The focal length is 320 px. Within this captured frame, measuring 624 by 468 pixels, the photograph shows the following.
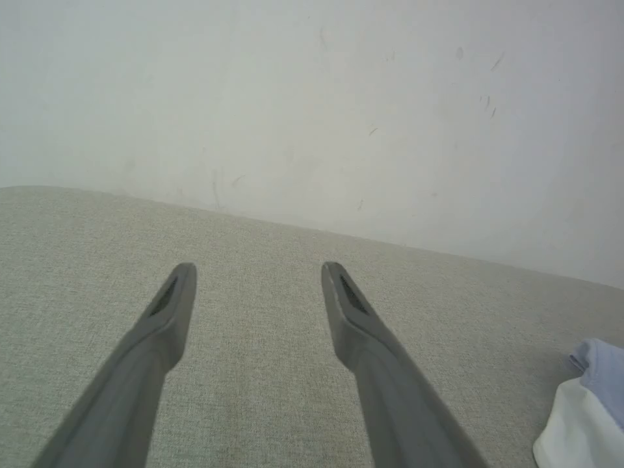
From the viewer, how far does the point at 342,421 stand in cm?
20.5

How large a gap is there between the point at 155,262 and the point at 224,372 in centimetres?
13.0

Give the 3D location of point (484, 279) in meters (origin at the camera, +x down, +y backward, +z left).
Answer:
(0.056, -0.427, -0.213)

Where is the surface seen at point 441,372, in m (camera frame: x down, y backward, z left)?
(0.107, -0.261, -0.098)

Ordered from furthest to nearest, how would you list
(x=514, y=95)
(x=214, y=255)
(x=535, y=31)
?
(x=514, y=95), (x=535, y=31), (x=214, y=255)

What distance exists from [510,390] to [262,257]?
236 millimetres

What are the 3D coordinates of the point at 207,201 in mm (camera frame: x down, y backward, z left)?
(-57, -543, 185)

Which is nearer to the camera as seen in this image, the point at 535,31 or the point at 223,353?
the point at 223,353

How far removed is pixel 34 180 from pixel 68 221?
0.28 metres

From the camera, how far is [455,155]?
561 millimetres

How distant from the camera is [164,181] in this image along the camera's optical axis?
0.51 metres

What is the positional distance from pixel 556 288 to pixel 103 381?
1.777 ft

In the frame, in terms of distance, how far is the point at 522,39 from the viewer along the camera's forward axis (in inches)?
18.32

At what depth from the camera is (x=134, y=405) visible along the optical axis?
0.192 feet

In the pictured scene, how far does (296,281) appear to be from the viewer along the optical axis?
1.012 ft

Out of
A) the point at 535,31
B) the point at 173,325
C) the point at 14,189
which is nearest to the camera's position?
the point at 173,325

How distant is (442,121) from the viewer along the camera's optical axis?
1.711ft

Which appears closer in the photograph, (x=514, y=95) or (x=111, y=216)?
(x=111, y=216)

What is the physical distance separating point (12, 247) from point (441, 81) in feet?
1.85

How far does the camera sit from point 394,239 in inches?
25.38

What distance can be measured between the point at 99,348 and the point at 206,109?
371 millimetres

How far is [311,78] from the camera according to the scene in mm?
454

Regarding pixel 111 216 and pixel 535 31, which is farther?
pixel 535 31
